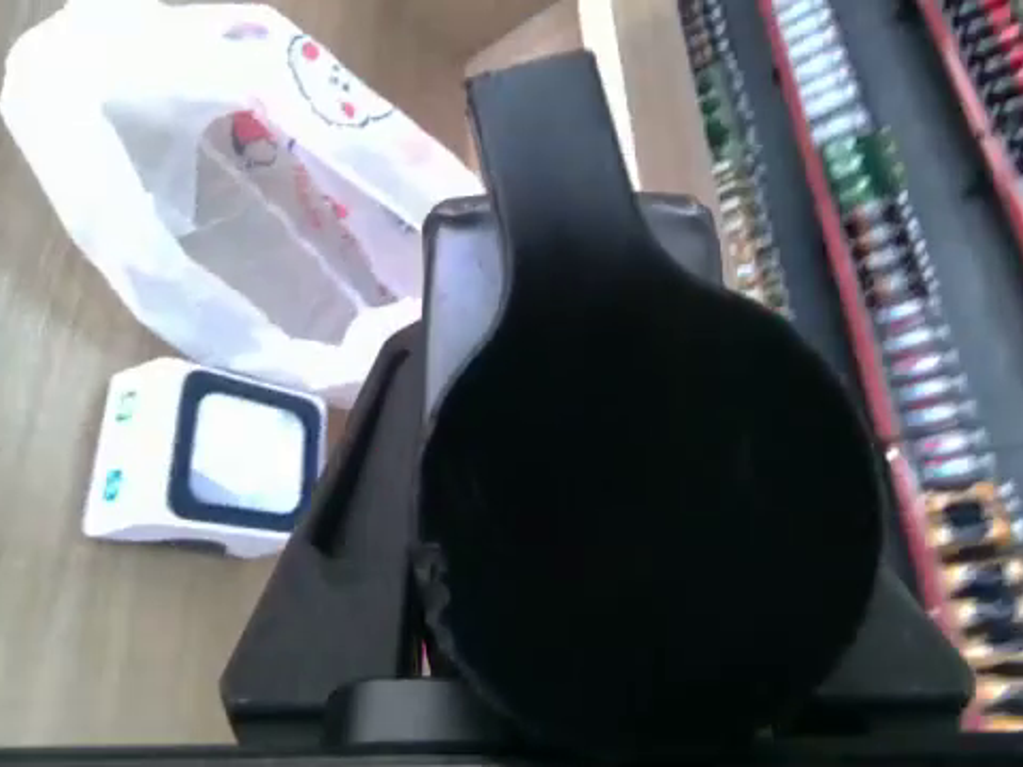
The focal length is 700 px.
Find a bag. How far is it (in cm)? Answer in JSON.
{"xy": [241, 180], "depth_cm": 52.1}
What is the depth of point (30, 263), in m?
0.373
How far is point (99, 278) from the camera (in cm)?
40.4
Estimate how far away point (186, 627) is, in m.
0.398
